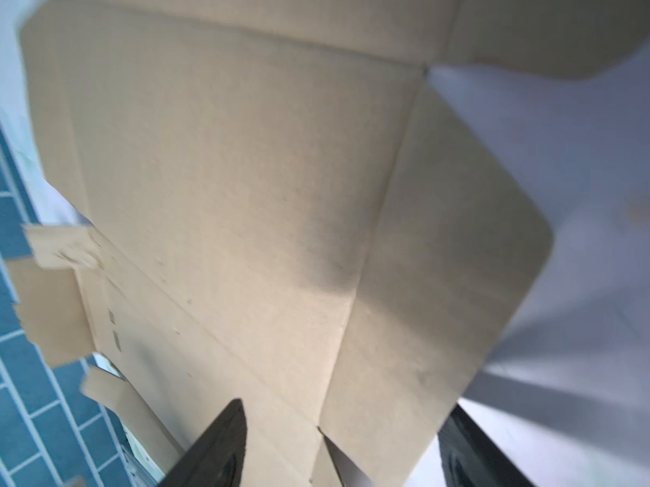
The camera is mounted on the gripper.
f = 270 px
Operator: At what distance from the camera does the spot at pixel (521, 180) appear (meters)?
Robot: approximately 0.070 m
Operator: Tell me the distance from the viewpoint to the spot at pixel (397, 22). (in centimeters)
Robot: approximately 7.0 cm
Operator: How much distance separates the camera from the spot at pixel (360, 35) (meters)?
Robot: approximately 0.075 m
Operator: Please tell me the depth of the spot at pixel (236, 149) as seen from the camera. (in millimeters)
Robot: approximately 118 mm
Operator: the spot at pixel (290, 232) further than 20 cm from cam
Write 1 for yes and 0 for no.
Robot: 0
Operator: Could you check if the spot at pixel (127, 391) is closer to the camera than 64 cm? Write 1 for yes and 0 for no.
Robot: 1
